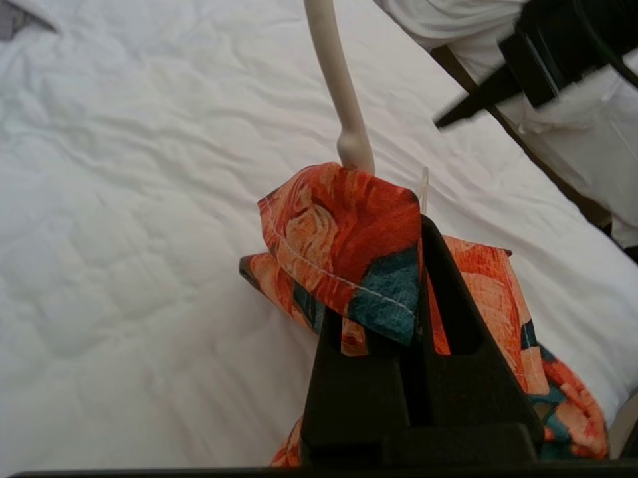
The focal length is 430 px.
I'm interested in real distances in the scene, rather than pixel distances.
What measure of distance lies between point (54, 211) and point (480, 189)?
0.523 meters

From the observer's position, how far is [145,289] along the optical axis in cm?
44.7

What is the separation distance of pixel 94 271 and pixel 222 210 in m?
0.144

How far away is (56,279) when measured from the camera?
0.435 m

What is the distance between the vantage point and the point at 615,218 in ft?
3.335

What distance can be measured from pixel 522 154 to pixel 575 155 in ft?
1.421

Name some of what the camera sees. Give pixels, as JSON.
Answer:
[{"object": "hanger", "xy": [337, 87]}]

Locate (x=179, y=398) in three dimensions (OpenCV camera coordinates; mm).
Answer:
(-129, 149, 410)

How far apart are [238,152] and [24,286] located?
0.264 meters

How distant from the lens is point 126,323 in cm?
43.0

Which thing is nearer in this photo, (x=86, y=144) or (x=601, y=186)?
(x=86, y=144)

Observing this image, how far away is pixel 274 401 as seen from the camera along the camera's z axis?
42.0 centimetres

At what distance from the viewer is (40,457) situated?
1.205ft

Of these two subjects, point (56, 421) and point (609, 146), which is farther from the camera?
point (609, 146)

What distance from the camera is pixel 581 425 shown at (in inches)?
17.97

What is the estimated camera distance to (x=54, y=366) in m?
0.401

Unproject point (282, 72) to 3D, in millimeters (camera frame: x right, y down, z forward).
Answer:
(-50, -239, 626)

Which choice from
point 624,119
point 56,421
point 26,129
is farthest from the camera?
point 624,119
